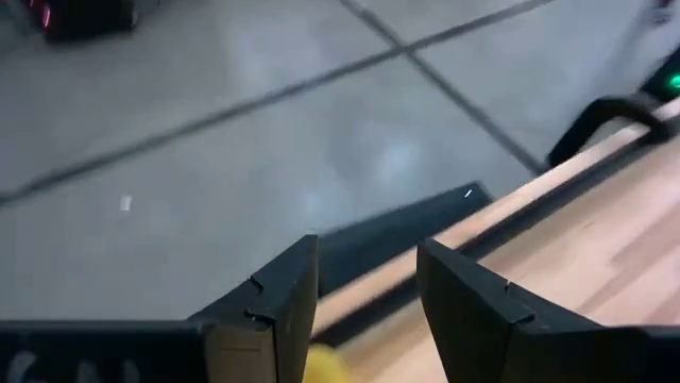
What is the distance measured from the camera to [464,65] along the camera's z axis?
6.284ft

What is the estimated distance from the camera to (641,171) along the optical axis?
0.425 meters

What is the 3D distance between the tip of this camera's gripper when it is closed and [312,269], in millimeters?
30

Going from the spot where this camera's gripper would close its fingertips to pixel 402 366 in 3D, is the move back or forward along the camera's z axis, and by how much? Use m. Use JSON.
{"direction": "forward", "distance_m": 0.196}

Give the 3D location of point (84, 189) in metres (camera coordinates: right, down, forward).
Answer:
(-1.126, -0.020, 1.484)

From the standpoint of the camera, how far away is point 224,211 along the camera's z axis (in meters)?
1.415

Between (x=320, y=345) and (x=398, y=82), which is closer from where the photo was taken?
(x=320, y=345)

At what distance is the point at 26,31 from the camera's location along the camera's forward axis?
7.012 ft

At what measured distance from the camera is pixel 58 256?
1.308 metres

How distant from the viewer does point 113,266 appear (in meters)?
1.287

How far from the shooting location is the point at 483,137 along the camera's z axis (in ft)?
5.260

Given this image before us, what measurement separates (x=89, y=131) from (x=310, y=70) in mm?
1159

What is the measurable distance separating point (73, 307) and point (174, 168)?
650 millimetres

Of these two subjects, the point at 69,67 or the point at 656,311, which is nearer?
the point at 656,311

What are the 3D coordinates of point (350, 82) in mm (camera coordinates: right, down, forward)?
(39, -603, 1852)

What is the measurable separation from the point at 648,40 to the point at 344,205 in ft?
6.964

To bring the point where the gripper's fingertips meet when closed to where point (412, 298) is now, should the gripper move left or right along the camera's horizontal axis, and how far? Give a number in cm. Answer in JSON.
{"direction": "right", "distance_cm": 5.9}

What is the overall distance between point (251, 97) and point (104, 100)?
779 mm

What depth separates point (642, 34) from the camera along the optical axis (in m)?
2.052

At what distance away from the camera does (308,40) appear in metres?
2.067

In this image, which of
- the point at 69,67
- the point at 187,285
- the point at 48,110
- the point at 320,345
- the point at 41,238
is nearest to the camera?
the point at 320,345

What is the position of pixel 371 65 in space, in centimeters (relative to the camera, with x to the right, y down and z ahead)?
(16.1, -72.5, 193.2)

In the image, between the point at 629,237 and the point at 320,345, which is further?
the point at 629,237

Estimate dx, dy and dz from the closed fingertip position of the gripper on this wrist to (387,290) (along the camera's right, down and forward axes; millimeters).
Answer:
(33, 74, 222)

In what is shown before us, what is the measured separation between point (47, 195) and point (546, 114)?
232.6 cm

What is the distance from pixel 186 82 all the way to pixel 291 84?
581 mm

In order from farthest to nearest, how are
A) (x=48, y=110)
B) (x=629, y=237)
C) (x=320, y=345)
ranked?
(x=48, y=110), (x=629, y=237), (x=320, y=345)
